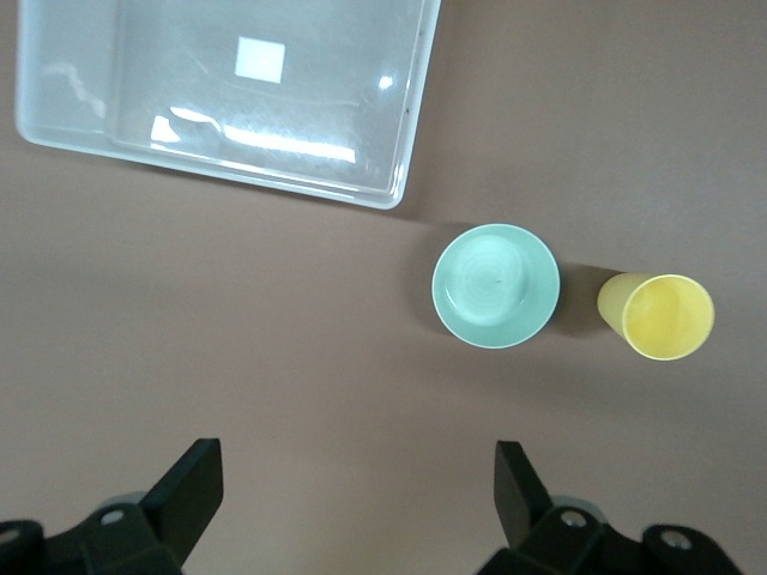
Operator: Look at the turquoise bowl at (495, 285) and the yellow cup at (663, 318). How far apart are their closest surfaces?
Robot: 1.8 in
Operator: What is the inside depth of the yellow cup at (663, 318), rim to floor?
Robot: 2.8 in
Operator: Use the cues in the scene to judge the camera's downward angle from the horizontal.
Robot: 80 degrees
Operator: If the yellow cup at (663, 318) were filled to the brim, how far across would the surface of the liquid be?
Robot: 2.8 in
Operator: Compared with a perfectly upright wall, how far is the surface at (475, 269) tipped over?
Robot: 89 degrees
